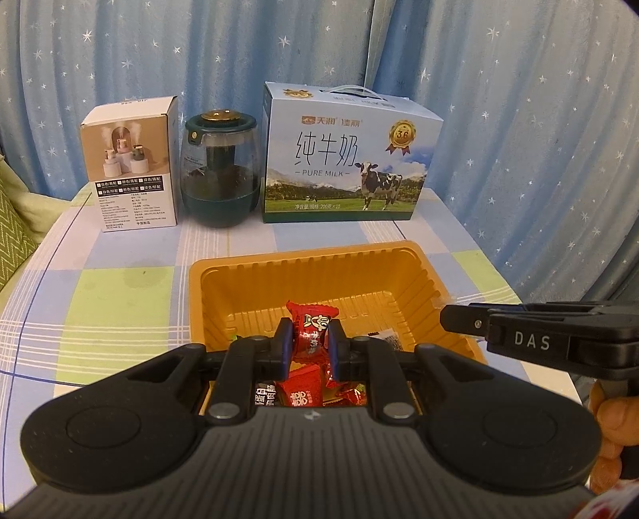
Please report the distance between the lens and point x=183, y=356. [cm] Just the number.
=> 9
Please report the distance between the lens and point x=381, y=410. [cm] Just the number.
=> 6
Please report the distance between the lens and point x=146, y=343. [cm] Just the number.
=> 29
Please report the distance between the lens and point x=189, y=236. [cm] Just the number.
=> 42
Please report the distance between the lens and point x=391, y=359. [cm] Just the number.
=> 9
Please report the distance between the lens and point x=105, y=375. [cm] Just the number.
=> 24
